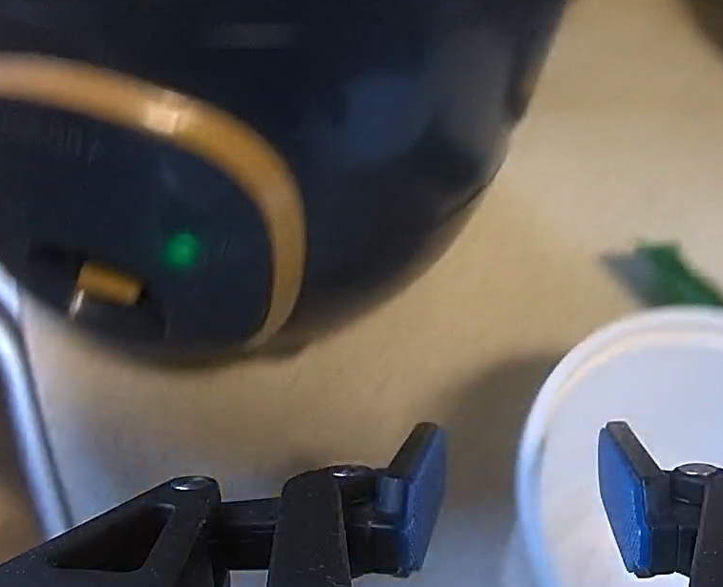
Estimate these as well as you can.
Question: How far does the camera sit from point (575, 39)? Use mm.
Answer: About 510 mm.

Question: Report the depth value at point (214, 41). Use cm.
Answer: About 14.7 cm.

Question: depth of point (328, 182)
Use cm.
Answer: About 18.0 cm.

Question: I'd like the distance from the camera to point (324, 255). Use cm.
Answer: About 19.8 cm.

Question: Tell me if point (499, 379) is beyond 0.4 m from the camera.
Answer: No.

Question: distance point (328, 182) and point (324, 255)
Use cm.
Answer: About 2.5 cm.

